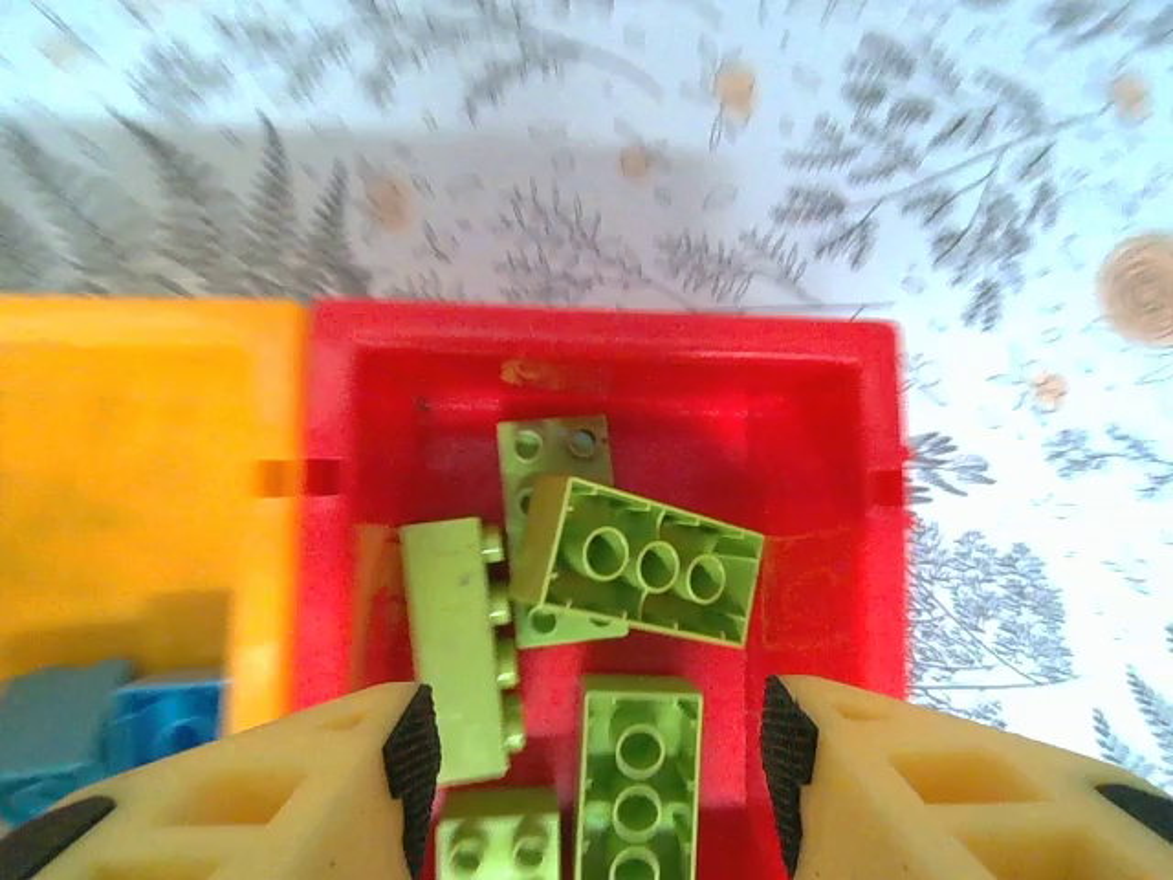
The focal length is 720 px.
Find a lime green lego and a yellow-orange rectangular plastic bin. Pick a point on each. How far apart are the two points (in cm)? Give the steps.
Lime green lego: pixel (613, 554), depth ≈ 18.0 cm
Yellow-orange rectangular plastic bin: pixel (153, 413), depth ≈ 20.4 cm
Offset in the image plane ≈ 13.6 cm
Depth offset = 20.4 - 18.0 = 2.4 cm
Distance = √(offset in the image plane² + depth offset²) = √(13.6² + 2.4²) = 13.8 cm
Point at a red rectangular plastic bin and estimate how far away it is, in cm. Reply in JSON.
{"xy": [756, 422], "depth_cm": 21.1}
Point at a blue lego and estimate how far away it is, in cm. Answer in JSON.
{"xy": [55, 710], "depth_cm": 17.8}
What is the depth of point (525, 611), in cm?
19.5
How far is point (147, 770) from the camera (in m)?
0.07
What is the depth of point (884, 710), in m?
0.08
